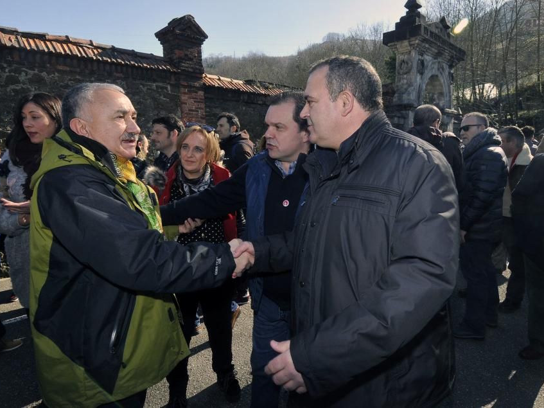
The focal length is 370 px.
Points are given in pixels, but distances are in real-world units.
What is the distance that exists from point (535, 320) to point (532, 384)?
610mm

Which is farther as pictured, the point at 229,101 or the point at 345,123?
the point at 229,101

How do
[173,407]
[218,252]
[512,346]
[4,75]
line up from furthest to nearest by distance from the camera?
1. [4,75]
2. [512,346]
3. [173,407]
4. [218,252]

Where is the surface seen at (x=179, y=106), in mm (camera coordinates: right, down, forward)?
(-1971, -2093, 7997)

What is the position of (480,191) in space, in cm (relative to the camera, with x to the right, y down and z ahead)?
(206, -12, 354)

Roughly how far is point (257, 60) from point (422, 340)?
47.3 meters

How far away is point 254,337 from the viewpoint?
2498mm

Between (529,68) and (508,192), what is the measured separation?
893 inches

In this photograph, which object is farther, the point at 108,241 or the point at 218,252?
the point at 218,252

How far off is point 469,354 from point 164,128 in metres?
4.09

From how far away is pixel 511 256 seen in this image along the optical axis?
447cm

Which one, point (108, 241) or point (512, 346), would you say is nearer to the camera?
point (108, 241)

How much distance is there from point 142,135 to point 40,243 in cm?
300

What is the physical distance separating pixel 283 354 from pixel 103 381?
88 cm

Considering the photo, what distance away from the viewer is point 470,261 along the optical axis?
3.74m

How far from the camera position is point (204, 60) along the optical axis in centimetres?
3993

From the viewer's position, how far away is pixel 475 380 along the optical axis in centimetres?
304

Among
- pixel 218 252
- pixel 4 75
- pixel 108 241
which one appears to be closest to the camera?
pixel 108 241

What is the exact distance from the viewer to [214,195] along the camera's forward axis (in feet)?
9.18

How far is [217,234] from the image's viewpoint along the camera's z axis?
326 centimetres

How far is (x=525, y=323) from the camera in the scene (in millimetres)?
3986

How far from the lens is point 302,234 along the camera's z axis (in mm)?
1570

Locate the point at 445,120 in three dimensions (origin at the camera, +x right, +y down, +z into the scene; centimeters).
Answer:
(556, -268, 1151)
